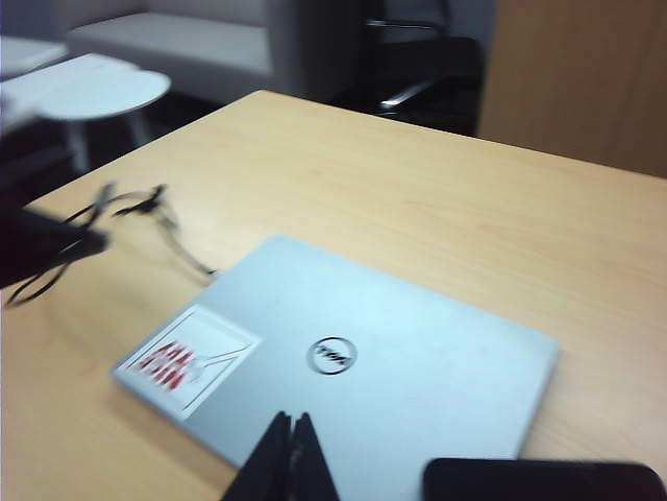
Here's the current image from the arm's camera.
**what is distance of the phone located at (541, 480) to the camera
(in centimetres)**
About 31.4 cm

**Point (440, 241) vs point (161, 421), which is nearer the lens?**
Point (161, 421)

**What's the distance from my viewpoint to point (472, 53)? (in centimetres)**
About 212.7 cm

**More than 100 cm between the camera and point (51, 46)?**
Yes

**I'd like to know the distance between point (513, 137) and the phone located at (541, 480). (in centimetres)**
About 185.1 cm

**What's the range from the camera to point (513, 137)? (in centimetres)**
About 196.1 cm

